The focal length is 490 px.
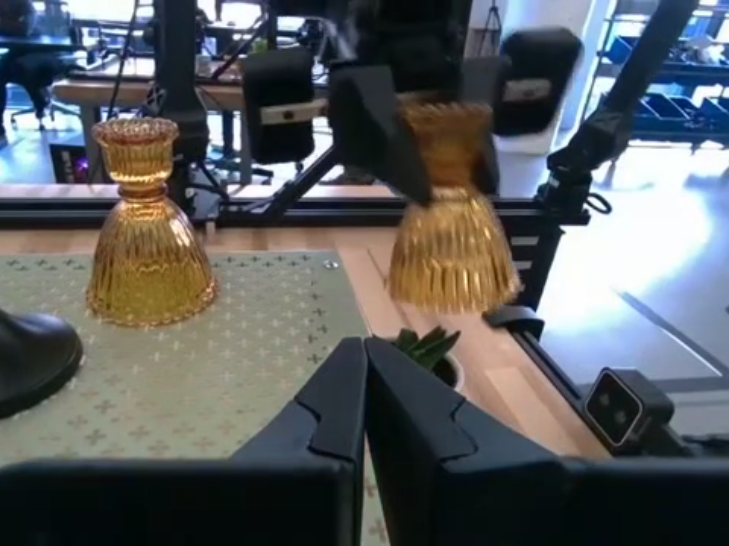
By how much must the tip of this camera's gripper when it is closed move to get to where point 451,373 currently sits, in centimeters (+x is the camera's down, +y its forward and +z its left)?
(4.9, 23.3, -5.9)

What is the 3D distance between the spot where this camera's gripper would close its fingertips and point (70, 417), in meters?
0.141

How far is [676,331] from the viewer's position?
2.236 meters

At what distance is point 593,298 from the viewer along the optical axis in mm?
2458

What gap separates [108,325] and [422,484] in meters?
0.221

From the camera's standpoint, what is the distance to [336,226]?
0.744m

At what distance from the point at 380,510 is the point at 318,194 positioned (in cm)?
67.5

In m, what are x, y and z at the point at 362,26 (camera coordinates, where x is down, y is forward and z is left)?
(-0.138, 0.275, 0.002)

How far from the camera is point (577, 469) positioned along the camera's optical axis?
3.6 cm

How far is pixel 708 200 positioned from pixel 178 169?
4370mm

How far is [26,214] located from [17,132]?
381.4cm

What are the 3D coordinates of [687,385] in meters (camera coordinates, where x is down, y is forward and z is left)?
(0.416, 1.898, -1.177)

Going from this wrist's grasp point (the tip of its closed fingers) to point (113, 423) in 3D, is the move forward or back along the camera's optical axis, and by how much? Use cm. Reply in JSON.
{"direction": "forward", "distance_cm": 7.3}

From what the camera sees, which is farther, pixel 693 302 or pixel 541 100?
pixel 693 302

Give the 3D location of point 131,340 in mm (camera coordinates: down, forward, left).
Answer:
(33, 230, 114)

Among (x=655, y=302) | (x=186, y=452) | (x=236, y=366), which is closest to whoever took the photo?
(x=186, y=452)

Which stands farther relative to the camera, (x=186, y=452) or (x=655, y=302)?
(x=655, y=302)

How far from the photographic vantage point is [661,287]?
2.609 m

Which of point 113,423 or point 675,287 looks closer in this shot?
point 113,423

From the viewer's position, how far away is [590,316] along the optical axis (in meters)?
2.307

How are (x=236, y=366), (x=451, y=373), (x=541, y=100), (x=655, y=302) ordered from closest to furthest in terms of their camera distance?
1. (x=236, y=366)
2. (x=541, y=100)
3. (x=451, y=373)
4. (x=655, y=302)

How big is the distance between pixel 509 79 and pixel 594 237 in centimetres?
316.8

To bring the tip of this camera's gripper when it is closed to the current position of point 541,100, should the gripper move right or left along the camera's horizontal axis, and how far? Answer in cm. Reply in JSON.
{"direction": "right", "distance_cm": 10.4}

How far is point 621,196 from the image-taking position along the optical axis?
3859mm

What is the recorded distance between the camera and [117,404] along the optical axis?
19.2cm

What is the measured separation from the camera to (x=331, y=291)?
291 millimetres

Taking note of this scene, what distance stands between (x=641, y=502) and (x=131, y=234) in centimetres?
24.7
